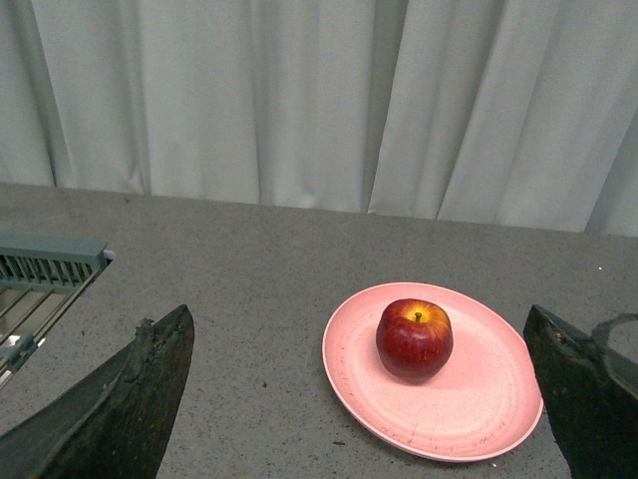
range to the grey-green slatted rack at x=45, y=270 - 24.6 inches
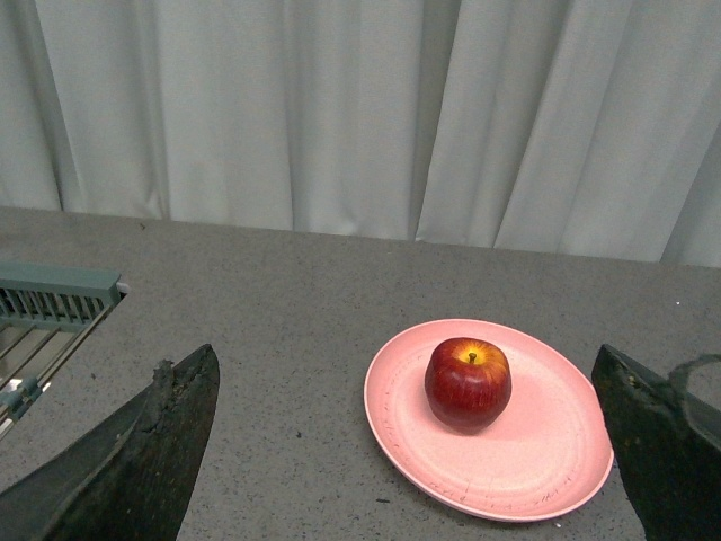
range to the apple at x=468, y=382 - 14.8 inches
